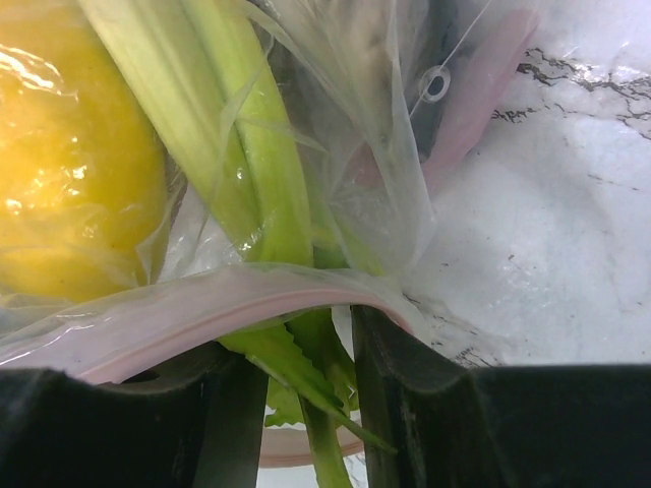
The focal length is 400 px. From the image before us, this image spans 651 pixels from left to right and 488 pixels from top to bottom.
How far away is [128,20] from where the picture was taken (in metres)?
0.09

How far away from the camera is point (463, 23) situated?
0.12 metres

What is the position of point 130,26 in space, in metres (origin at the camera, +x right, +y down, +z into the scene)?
(-0.045, -0.050, 0.091)

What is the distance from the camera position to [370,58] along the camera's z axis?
12.5 centimetres

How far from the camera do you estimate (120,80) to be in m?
0.10

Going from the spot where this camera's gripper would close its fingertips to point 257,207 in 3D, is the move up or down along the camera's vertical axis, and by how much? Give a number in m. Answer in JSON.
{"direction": "up", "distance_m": 0.030}

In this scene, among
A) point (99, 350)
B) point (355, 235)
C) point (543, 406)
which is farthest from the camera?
point (355, 235)

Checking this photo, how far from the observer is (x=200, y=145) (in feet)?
0.33

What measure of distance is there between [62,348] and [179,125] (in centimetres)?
5.8

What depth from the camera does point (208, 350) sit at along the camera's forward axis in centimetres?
9.0

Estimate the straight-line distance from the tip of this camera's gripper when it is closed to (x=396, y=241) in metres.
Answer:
0.04

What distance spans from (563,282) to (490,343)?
0.125ft

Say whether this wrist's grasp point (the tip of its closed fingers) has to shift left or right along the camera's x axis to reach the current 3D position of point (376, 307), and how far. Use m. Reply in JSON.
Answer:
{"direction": "right", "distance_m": 0.021}

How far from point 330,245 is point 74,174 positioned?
71mm

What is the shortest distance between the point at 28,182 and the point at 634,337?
0.20 m

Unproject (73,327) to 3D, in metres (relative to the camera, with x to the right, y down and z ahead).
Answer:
(-0.061, 0.020, 0.094)

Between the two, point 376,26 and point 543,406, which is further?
point 376,26

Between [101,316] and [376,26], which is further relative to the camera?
[376,26]

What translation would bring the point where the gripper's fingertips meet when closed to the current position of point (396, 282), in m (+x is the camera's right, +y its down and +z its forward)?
(0.034, -0.005, 0.016)

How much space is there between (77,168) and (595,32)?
14.6 centimetres

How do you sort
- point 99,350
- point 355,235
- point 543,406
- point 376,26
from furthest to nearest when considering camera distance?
point 355,235 > point 376,26 > point 99,350 > point 543,406

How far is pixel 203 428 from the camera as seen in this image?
0.06 metres

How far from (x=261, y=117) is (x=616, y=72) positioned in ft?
0.34

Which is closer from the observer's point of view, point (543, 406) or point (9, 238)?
point (543, 406)

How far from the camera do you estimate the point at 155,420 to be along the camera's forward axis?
0.05 m

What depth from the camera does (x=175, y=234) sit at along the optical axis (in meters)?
0.12

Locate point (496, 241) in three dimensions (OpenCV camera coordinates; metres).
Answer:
(0.063, -0.002, 0.148)
